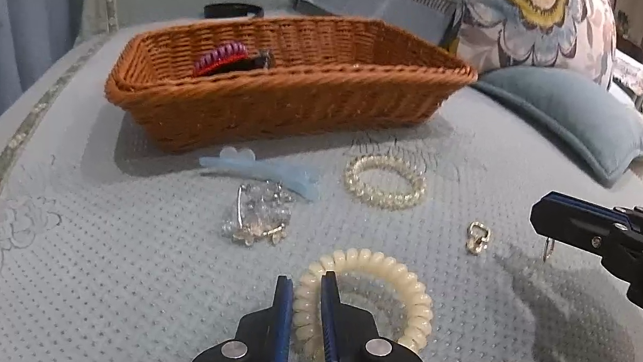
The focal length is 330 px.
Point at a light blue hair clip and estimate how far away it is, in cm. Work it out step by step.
Location: (232, 161)
Edges: (218, 156), (316, 185)
Span in the image = sqrt((316 - 218)^2 + (185 - 156)^2) = 102 px
Physical span ≈ 6.4 cm
Depth = focal length * physical span / span in the image = 330 * 6.4 / 102 = 20.7 cm
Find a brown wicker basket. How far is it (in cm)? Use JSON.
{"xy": [342, 72], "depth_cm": 19.5}
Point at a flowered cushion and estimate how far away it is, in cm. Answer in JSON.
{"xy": [527, 9], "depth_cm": 36.0}
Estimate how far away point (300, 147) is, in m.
0.239
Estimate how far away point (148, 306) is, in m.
0.133
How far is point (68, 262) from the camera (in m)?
0.144
